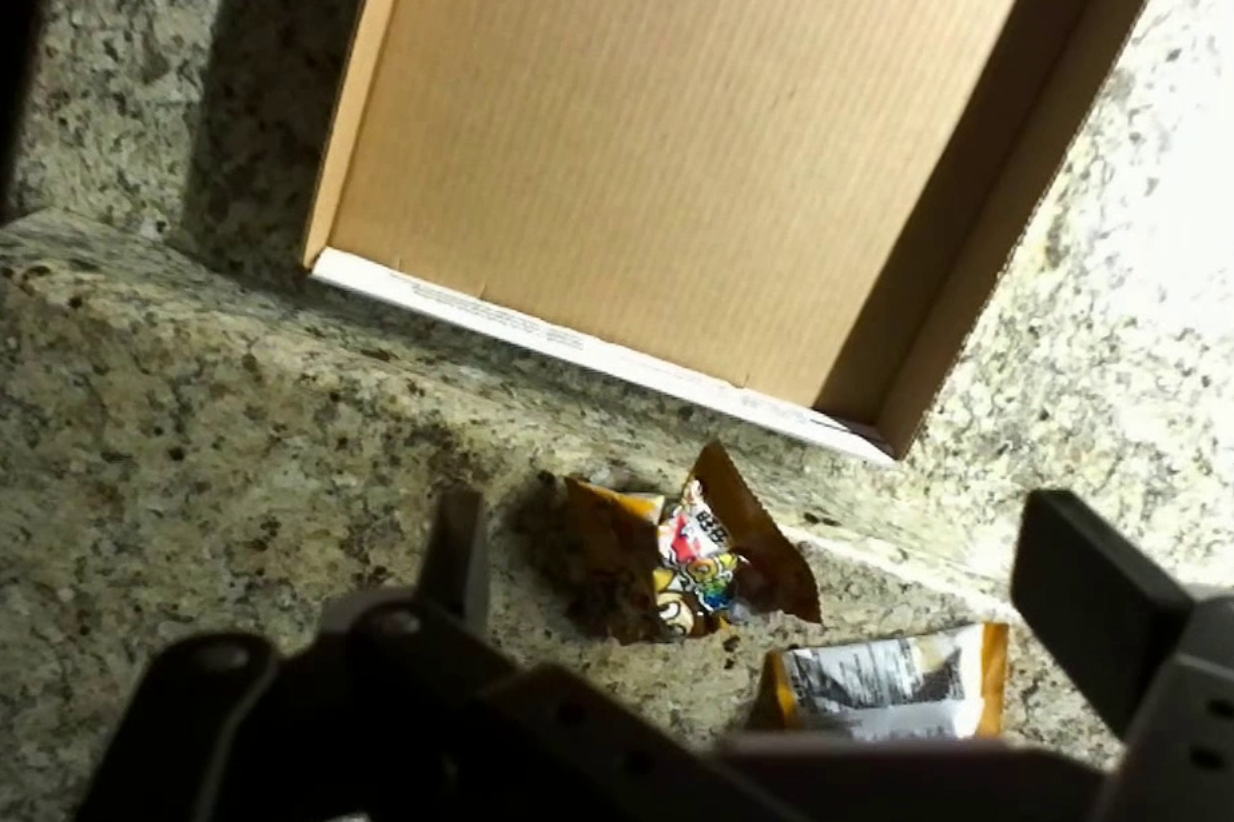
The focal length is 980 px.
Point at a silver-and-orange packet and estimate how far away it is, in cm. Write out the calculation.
Location: (890, 678)
Opposite edges: (762, 686), (1006, 680)
Apparent size = sqrt((1006 - 762)**2 + (686 - 680)**2) = 244 px
Physical size ~ 11.6 cm
Distance = focal length * physical size / apparent size = 980 * 11.6 / 244 = 46.6 cm
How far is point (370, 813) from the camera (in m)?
0.117
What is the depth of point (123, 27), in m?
0.448
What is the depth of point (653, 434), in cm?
52.8
